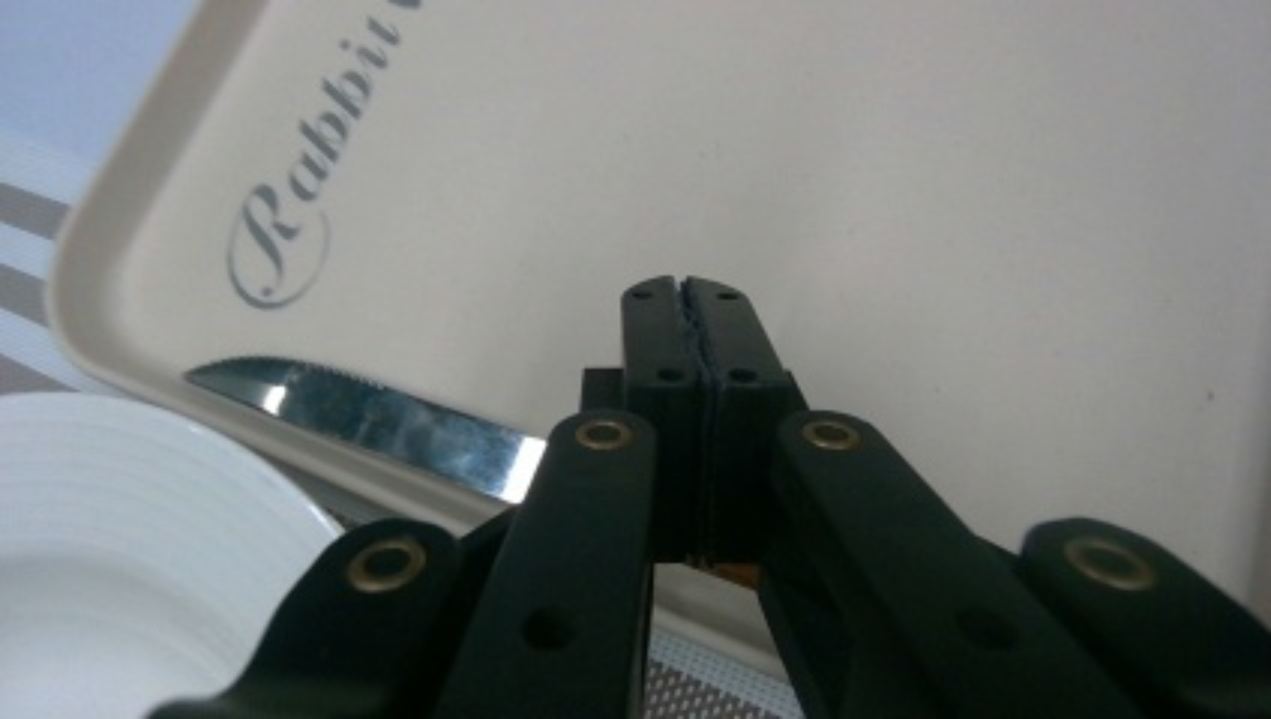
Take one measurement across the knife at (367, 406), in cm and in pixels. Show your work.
Physical size ≈ 1.4 cm
Edge pixels: (355, 444), (375, 385)
Size in pixels = √((375 - 355)² + (444 - 385)²) = 62 px
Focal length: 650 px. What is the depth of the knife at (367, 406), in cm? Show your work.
Distance = focal length × physical size / size in pixels = 650 × 1.4 / 62 = 14.7 cm
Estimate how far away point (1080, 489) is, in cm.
11.3
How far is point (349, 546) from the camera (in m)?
0.063
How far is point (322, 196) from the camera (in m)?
0.166
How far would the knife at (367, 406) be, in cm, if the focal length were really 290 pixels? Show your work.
Distance = focal length × physical size / size in pixels = 290 × 1.4 / 62 = 6.5 cm
